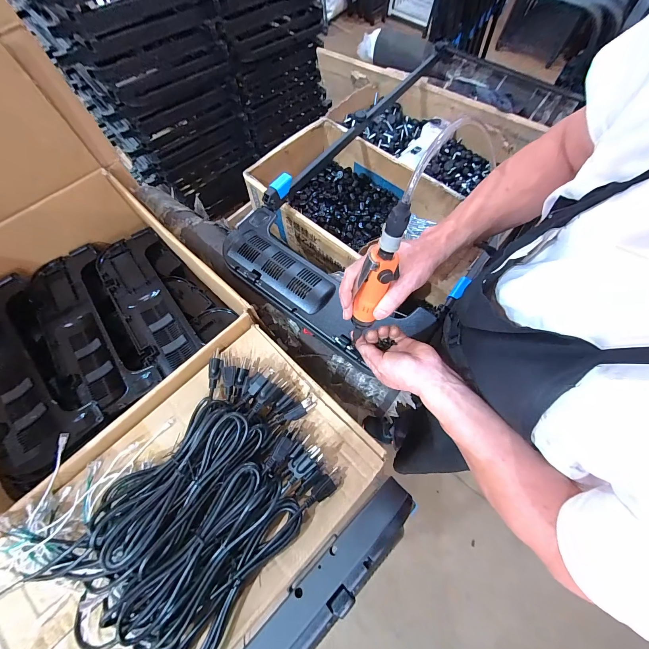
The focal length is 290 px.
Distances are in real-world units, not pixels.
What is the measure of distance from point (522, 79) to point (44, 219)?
138.6cm

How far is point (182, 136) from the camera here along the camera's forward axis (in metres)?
1.421

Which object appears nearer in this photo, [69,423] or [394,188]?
[69,423]

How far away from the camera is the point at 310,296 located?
586 millimetres

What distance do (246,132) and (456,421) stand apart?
161.8 centimetres

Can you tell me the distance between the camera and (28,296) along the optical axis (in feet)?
2.263

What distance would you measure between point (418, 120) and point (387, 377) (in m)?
1.011

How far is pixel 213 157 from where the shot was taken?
5.147 ft

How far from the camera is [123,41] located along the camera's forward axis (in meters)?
1.057

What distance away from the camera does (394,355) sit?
0.456 meters

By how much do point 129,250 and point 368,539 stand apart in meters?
0.852

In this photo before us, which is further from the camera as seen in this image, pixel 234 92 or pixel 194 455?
pixel 234 92

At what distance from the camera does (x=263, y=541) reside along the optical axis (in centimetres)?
43.2

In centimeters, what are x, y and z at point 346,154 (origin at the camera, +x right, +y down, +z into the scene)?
(6.9, -53.2, 91.6)

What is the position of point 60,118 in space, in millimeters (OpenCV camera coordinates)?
(-546, -426, 607)

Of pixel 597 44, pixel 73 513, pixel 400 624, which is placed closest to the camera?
pixel 73 513

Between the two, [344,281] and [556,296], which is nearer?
[556,296]

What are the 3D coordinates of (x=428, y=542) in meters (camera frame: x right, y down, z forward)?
(0.426, 0.891, 1.198)

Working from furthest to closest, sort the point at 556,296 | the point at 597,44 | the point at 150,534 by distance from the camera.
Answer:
1. the point at 597,44
2. the point at 150,534
3. the point at 556,296

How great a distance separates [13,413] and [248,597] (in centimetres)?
54.7

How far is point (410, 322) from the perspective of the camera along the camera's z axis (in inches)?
22.60

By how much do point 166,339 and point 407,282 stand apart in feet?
1.818

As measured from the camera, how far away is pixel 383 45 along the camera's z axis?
1.012m
